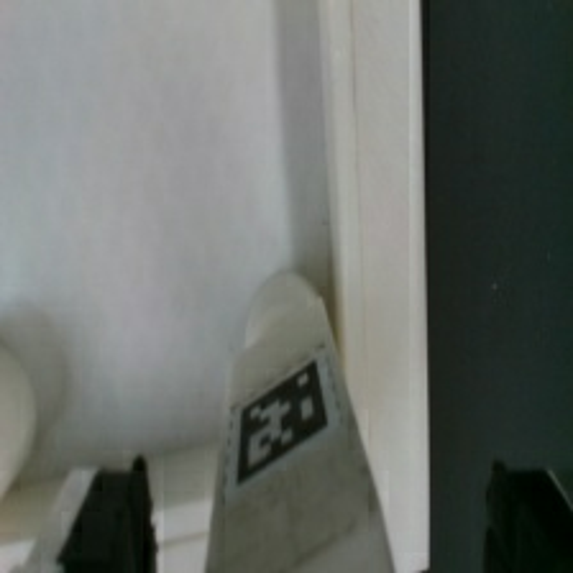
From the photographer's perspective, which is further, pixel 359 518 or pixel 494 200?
pixel 494 200

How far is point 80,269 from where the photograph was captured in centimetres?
15.1

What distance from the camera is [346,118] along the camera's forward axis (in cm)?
12.2

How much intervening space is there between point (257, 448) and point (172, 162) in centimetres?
8.1

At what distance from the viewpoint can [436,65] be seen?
150mm

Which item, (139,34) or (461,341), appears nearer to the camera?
(139,34)

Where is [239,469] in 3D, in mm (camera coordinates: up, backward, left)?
(-23, -88, 11)

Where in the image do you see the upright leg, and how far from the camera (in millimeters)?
[287, 423], 91 millimeters

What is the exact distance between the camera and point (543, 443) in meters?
0.174

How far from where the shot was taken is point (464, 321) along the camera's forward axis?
16.4 cm

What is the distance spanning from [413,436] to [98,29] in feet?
0.438

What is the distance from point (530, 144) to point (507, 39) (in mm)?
25

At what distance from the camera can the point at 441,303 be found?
0.533 feet

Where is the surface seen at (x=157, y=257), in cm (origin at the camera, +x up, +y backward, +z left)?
(0.5, -15.1, 5.0)

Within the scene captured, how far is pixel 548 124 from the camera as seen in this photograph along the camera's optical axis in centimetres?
15.5

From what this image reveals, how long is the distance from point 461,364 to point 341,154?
0.081 metres

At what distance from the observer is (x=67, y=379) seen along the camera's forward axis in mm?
156

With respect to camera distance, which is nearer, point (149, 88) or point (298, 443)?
point (298, 443)
